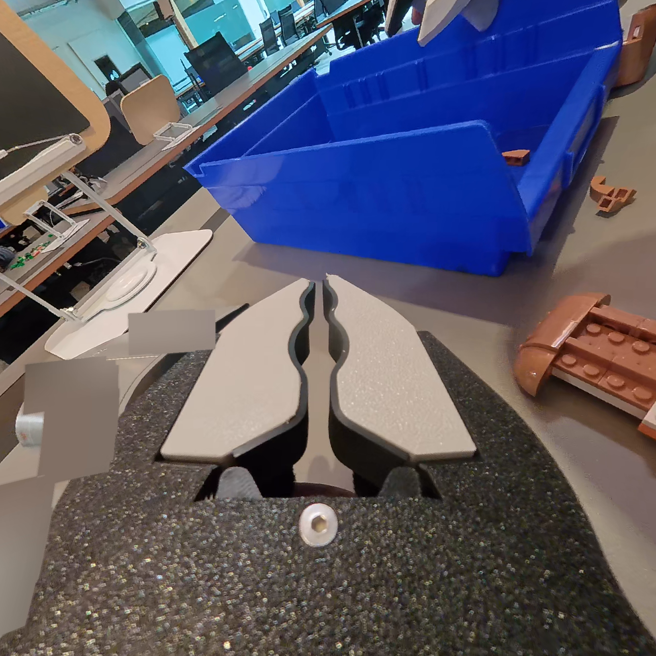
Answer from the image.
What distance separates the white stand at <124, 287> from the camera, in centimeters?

Maybe 41 cm.

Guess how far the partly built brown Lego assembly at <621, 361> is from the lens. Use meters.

The depth is 0.13 m.

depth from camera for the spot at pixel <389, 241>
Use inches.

The spot at pixel <389, 241> sits about 9 in away.

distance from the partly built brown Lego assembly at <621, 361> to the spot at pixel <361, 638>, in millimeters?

It comes to 142 mm.

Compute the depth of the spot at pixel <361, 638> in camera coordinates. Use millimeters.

43 mm or so.

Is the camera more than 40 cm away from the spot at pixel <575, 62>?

no

